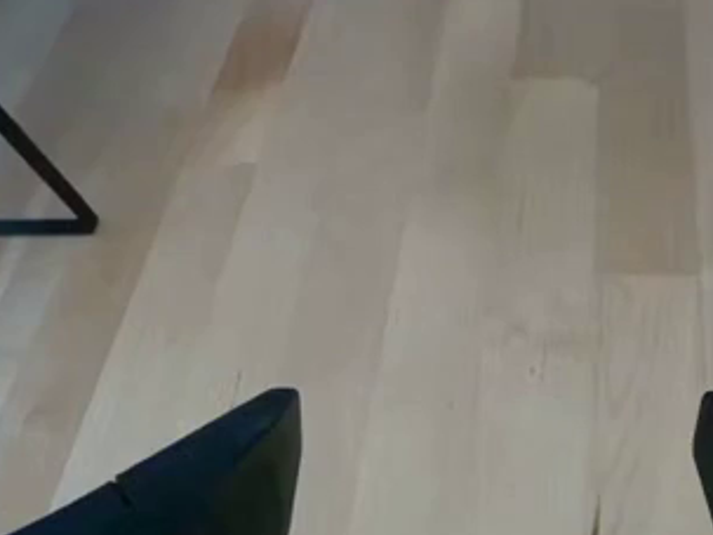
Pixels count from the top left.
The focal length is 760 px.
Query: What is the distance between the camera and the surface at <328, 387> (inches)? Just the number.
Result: 13.7
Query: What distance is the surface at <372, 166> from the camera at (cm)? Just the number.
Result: 42.0
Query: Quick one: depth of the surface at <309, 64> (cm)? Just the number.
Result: 48.3
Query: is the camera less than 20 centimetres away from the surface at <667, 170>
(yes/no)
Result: No
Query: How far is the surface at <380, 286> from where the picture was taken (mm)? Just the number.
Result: 373
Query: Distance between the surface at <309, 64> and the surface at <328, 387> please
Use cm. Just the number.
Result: 22.6
